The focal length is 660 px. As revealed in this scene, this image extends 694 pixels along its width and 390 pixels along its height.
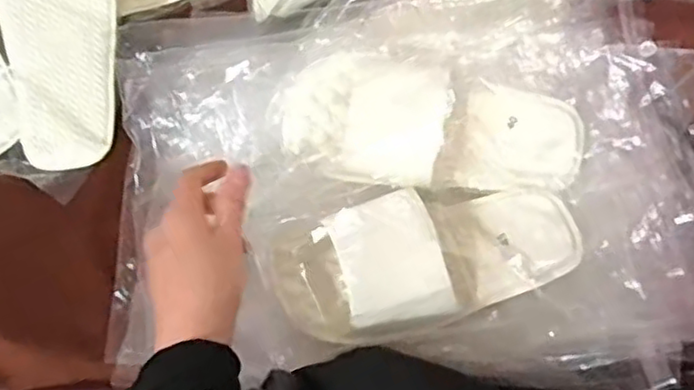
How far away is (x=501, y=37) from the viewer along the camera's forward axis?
0.535m

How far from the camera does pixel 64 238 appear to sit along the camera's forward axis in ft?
1.745

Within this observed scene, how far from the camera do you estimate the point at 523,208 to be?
0.503m

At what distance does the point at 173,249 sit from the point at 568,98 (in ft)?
1.086

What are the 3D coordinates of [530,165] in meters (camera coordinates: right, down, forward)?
(0.143, -0.023, 0.516)

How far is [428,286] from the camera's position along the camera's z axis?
445 millimetres

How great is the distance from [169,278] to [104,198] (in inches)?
7.31

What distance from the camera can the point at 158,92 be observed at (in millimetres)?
524

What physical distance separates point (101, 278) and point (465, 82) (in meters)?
0.323

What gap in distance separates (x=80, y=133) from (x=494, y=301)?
1.185 ft

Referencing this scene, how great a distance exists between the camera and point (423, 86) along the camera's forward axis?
473 mm

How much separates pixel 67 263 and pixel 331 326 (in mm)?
229

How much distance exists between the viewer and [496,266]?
1.598 ft

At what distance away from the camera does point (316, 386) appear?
389 mm

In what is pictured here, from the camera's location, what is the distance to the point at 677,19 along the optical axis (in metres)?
0.640

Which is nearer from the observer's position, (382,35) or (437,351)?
(437,351)

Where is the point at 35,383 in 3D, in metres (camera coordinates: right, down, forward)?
(-0.226, 0.137, 0.479)

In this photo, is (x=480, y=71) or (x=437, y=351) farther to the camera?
(x=480, y=71)

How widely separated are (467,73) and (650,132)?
0.500 feet

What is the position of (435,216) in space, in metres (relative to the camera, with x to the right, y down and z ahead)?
(0.067, 0.016, 0.497)
